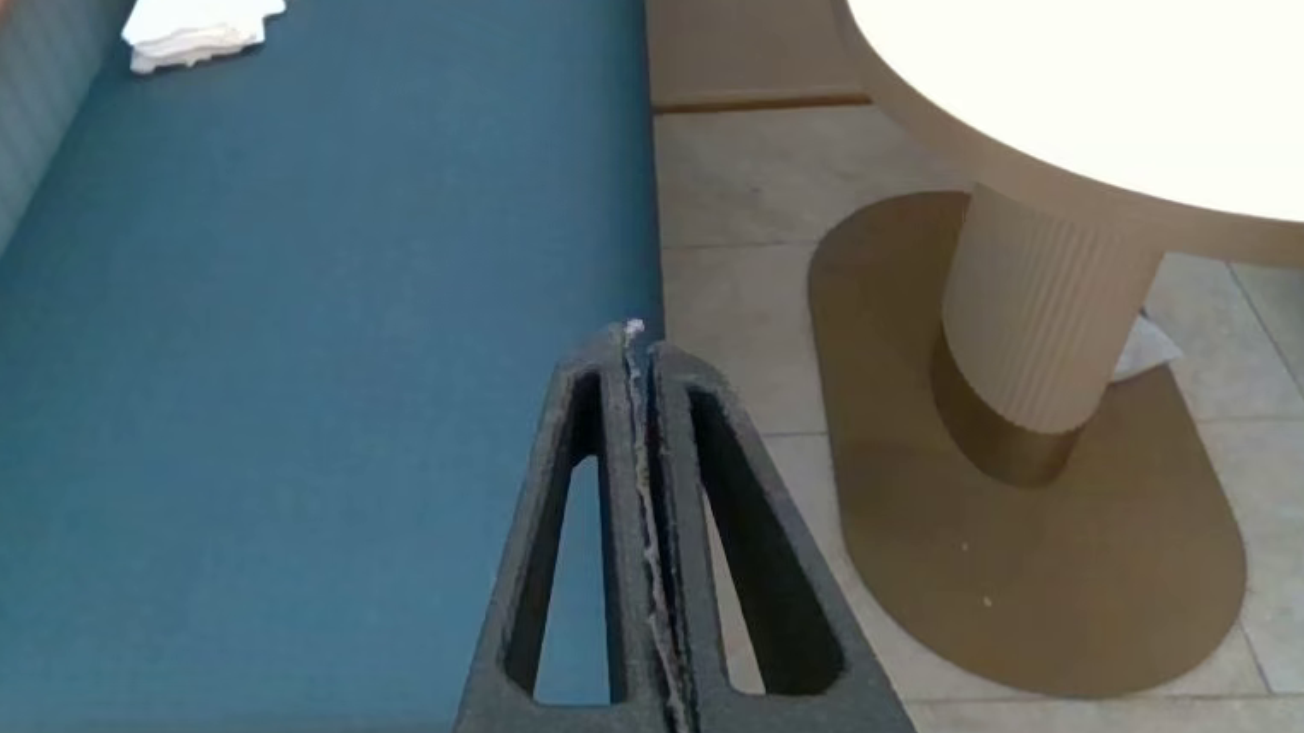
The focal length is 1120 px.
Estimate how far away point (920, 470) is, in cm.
121.0
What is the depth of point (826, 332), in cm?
135.6
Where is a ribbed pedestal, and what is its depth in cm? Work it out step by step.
Location: (1039, 332)
Edges: (944, 319), (1111, 374)
Span in the image = √((1111 − 944)² + (374 − 319)²) = 176 px
Real span ≈ 16.9 cm
Depth = focal length × real span / span in the image = 1120 × 16.9 / 176 = 107.5 cm
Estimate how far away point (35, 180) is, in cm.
90.4
